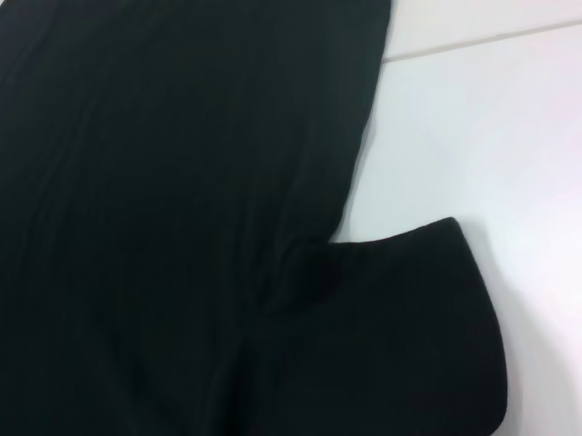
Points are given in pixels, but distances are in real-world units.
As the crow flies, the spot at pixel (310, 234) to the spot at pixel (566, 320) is 0.126 meters.
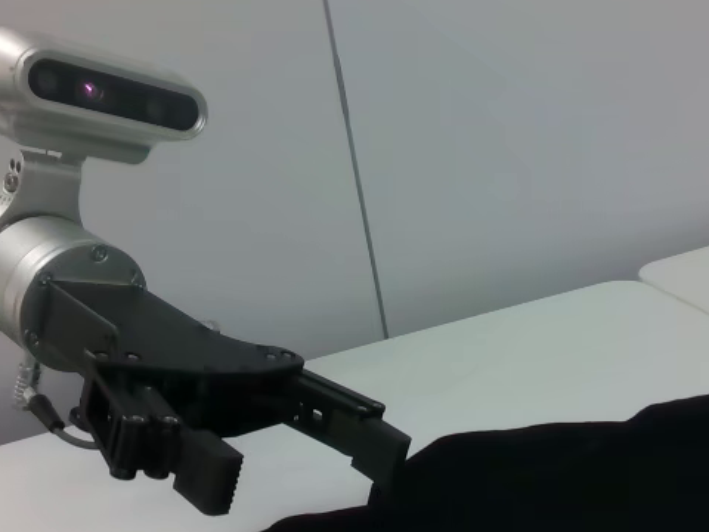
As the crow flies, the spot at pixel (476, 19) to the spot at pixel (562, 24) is 0.074 meters.
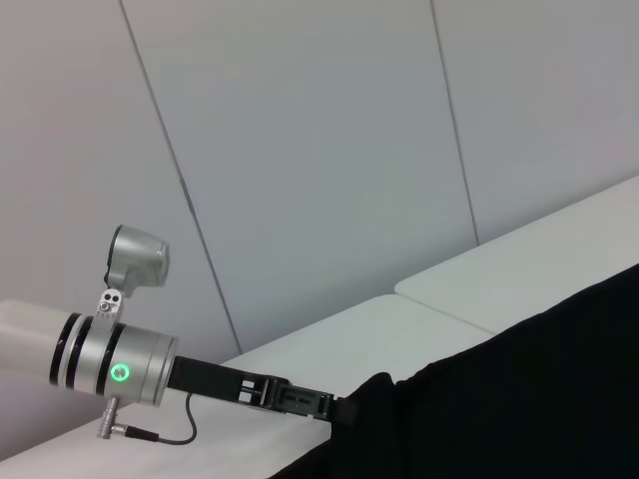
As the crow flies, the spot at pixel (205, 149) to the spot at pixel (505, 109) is 0.442 meters.
